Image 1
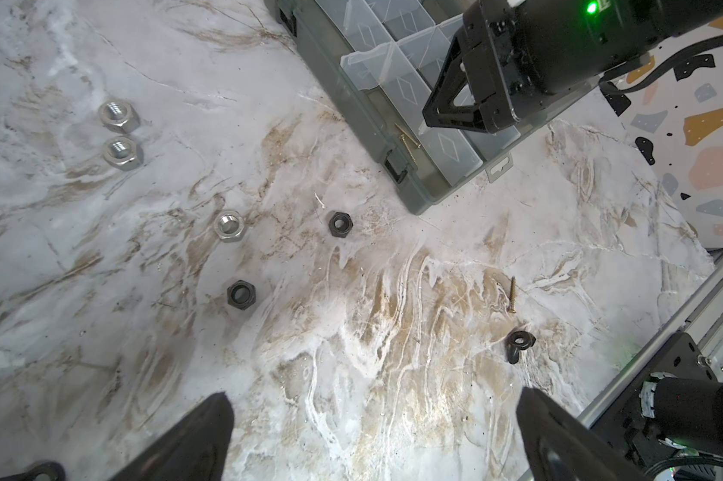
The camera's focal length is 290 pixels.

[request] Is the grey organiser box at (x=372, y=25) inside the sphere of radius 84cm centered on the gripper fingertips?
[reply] yep
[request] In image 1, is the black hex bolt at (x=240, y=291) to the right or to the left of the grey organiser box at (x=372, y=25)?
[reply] left
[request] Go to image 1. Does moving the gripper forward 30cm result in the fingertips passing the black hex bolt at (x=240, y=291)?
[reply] yep
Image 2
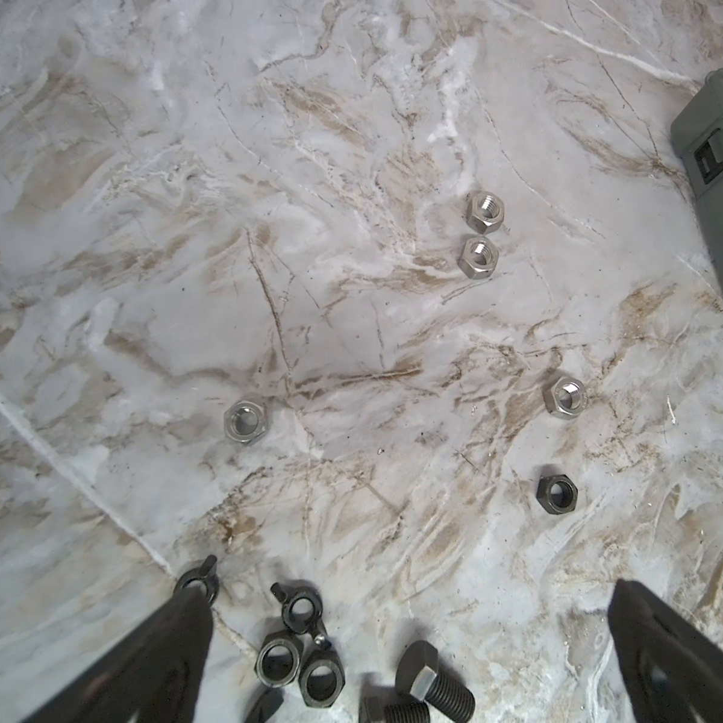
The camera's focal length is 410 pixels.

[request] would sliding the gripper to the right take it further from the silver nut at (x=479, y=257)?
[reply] nope
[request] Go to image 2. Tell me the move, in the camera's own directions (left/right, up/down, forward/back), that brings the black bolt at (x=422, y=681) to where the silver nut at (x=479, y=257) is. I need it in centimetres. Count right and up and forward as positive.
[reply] 4.1, 21.7, 8.5
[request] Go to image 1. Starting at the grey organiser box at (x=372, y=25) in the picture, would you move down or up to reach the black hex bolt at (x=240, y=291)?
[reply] down
